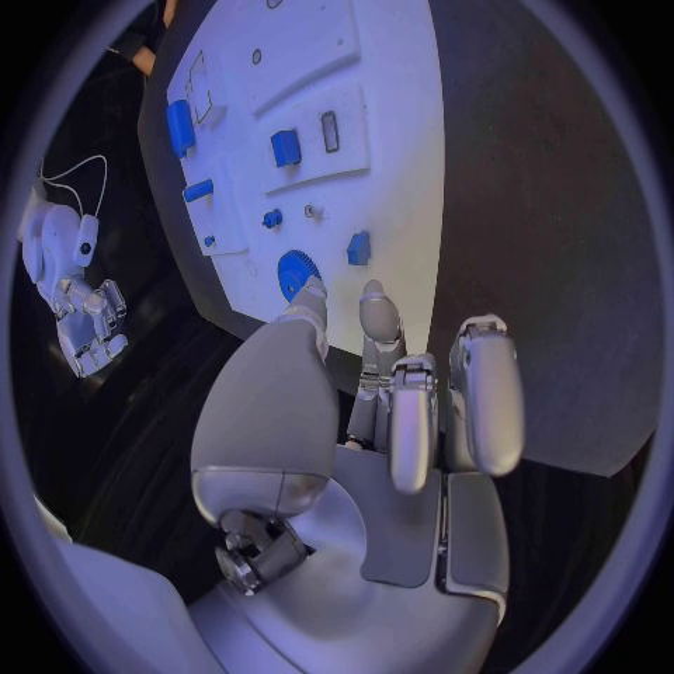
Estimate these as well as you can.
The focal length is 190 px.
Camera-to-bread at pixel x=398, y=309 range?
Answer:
I'd need a view that shows the bread, and this one doesn't.
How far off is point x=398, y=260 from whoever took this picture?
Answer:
Roughly 14.9 cm from the viewpoint.
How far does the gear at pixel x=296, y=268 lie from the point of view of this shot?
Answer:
19.2 cm.
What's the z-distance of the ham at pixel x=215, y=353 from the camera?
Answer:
I don't see the ham anywhere in the frame.
